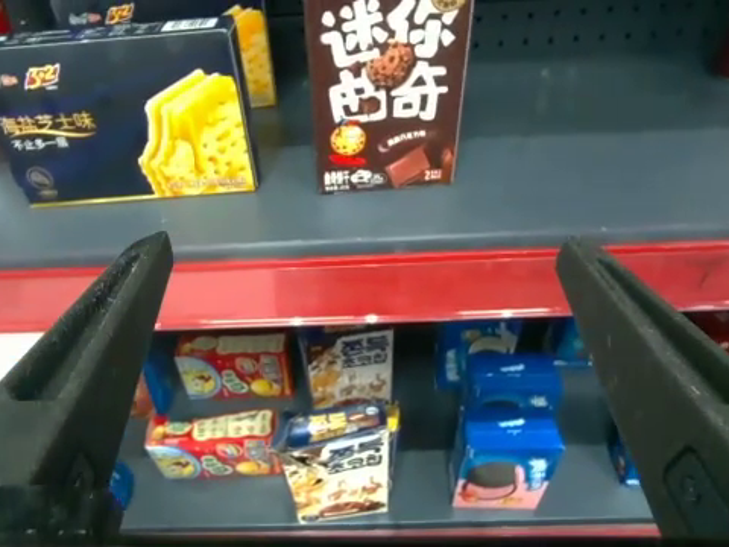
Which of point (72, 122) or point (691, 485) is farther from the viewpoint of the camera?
point (72, 122)

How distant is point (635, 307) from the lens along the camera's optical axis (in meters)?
0.10

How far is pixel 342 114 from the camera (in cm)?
29.0

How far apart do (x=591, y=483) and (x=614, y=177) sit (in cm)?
38.5

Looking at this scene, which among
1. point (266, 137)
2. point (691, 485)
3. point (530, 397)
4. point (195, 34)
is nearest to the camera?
point (691, 485)

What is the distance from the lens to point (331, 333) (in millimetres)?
544

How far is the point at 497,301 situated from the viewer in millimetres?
294

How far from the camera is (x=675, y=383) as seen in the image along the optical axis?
87 millimetres

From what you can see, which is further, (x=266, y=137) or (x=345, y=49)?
(x=266, y=137)

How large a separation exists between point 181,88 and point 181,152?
0.04m

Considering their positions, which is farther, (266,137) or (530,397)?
(530,397)

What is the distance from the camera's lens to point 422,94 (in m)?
0.29

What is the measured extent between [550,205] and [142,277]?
0.27 meters

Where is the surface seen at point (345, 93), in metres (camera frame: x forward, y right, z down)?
(0.282, -0.011, -0.100)

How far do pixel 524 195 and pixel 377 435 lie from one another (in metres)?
0.26

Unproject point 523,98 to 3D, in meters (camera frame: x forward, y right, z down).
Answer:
(0.437, 0.132, -0.147)

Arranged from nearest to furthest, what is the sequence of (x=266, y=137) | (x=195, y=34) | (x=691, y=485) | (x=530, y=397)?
(x=691, y=485) < (x=195, y=34) < (x=266, y=137) < (x=530, y=397)

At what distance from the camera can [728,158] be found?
1.177 ft

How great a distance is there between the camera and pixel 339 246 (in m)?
0.29

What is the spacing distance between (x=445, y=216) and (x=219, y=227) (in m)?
0.13

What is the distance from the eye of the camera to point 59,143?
0.29 m

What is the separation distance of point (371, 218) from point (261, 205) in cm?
6.9

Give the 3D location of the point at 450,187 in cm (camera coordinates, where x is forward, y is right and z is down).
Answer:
(33.1, 5.5, -5.5)
